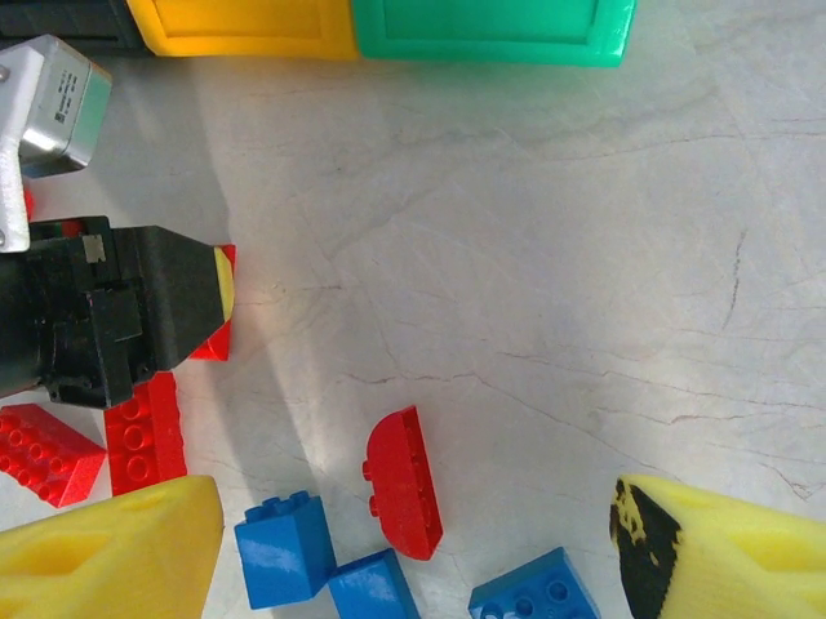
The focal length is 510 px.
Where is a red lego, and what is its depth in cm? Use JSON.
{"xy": [403, 502], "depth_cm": 21.9}
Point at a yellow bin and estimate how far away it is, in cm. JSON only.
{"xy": [302, 29], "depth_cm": 24.2}
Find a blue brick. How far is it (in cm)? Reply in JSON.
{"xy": [285, 547], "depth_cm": 22.9}
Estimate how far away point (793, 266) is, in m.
0.218
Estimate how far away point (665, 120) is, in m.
0.235
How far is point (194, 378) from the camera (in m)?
0.283
